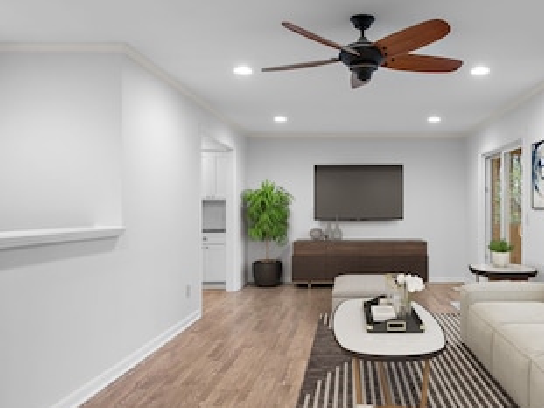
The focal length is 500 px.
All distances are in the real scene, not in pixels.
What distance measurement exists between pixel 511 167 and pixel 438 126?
1.54m

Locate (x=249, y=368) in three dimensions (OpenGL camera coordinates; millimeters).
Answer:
(-147, -1252, -3819)

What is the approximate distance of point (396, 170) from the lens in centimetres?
800

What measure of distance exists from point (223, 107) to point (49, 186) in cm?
261

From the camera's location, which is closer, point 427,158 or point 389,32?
point 389,32

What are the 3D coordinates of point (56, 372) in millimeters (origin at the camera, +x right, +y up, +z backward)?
(-1244, -1003, -3174)

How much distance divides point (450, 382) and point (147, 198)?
2.77 metres

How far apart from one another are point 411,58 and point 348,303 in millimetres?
1894

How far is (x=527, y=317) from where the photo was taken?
10.5ft

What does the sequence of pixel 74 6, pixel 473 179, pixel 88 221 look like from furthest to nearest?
pixel 473 179 → pixel 88 221 → pixel 74 6

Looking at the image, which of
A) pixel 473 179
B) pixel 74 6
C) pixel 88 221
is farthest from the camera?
pixel 473 179

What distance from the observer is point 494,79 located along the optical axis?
4507mm

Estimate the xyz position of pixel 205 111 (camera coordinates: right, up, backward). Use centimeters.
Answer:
(-71, 106, -594)

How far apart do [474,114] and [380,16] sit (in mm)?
3628

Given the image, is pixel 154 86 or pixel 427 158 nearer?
pixel 154 86

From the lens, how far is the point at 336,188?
8077mm

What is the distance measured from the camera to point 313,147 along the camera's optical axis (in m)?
8.20

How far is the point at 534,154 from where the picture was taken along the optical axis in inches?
192

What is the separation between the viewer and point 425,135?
7.88 metres

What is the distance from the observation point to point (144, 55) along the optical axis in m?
4.14

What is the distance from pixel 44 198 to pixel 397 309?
2696mm

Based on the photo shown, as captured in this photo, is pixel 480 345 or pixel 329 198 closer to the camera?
pixel 480 345

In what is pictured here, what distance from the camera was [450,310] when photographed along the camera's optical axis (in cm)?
560
